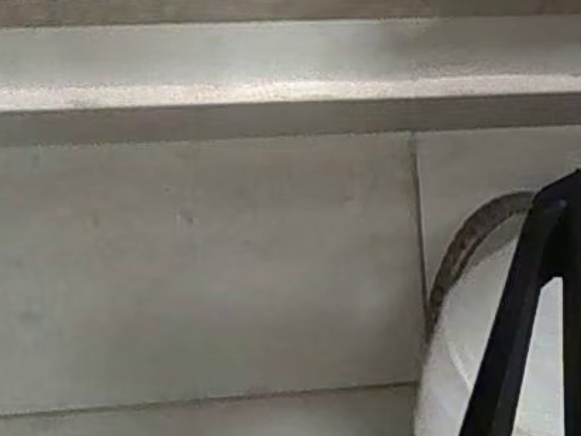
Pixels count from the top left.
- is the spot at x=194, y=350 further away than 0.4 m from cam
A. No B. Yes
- B
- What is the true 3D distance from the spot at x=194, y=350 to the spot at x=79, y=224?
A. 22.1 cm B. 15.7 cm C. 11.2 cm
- B
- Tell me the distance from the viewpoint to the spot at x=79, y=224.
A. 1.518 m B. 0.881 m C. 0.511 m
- B
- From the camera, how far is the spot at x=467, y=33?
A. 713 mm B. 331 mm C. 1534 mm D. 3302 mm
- A
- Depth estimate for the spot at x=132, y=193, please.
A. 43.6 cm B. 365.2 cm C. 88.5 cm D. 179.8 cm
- C
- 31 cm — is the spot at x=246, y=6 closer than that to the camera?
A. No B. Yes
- A
